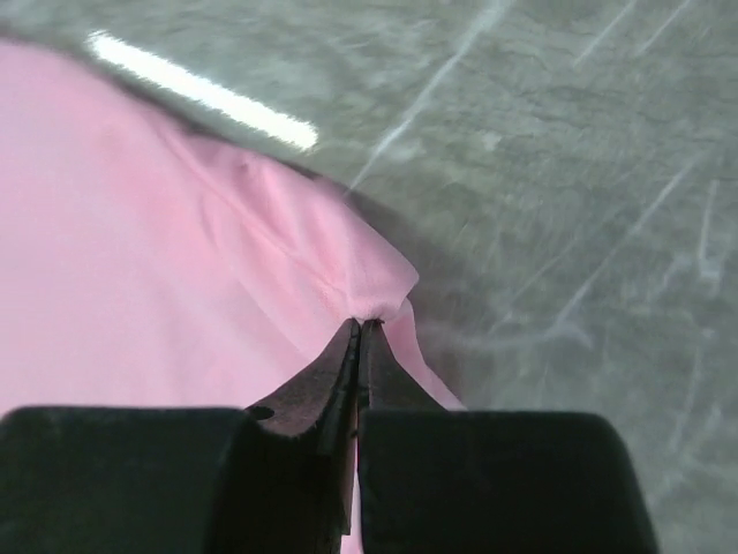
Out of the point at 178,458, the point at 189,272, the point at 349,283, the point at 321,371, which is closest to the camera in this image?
the point at 178,458

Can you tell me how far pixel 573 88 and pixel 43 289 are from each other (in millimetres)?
272

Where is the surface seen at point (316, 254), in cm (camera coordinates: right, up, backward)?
(-2.7, 0.9, -20.1)

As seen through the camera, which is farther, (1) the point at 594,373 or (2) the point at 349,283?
(1) the point at 594,373

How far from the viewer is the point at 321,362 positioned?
0.104m

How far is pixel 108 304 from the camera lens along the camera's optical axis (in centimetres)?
22.8

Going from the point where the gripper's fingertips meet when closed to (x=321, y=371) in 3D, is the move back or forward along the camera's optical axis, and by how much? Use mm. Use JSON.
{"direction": "back", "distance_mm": 50}

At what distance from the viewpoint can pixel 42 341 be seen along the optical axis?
0.235m

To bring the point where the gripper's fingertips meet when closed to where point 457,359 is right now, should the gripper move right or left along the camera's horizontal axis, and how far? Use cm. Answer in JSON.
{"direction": "right", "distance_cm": 4.5}

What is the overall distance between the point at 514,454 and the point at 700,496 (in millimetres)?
278

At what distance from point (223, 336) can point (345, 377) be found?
5.87 inches

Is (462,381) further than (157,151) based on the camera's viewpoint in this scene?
Yes

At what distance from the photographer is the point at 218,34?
0.199 m

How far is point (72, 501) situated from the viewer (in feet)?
0.099

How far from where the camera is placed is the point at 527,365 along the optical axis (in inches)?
8.83

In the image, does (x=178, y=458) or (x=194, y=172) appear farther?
(x=194, y=172)

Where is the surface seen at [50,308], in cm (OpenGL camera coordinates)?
(-16.9, -1.7, -23.1)

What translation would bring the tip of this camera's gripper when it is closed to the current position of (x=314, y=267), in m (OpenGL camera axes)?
(-0.023, 0.022, -0.055)

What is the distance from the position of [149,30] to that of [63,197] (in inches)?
3.49

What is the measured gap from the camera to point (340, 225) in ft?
0.640

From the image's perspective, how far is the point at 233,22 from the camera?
197 millimetres

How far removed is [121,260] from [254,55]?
0.117 meters

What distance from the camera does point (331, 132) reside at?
20.5 centimetres

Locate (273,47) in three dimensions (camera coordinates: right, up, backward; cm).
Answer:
(-4.6, 10.0, -19.9)

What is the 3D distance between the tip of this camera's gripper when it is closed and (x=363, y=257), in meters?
0.047

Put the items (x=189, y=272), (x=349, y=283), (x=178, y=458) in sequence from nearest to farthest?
(x=178, y=458) → (x=349, y=283) → (x=189, y=272)

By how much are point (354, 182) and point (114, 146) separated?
113 mm
